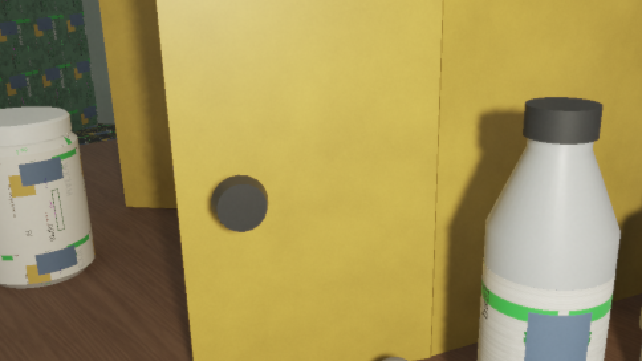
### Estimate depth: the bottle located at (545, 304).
Its depth is about 27.7 centimetres.

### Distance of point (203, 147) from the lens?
34.4 centimetres.

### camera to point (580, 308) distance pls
Point (580, 308) sits about 27.7 centimetres away.

